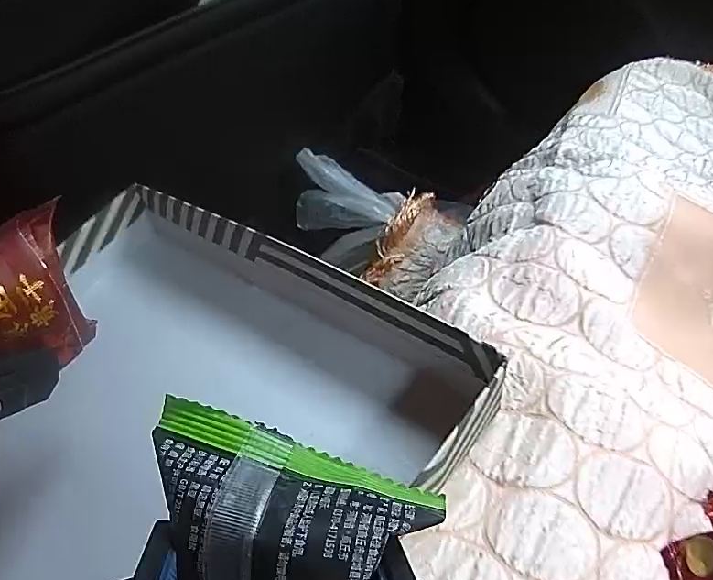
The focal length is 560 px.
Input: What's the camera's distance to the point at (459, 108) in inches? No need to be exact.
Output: 29
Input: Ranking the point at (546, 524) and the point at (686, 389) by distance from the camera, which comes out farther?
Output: point at (686, 389)
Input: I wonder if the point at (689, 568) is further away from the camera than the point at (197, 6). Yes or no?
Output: No.
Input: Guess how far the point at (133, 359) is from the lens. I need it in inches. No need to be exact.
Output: 10
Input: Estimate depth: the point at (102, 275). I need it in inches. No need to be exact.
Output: 12
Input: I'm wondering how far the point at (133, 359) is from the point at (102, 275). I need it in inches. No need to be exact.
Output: 3
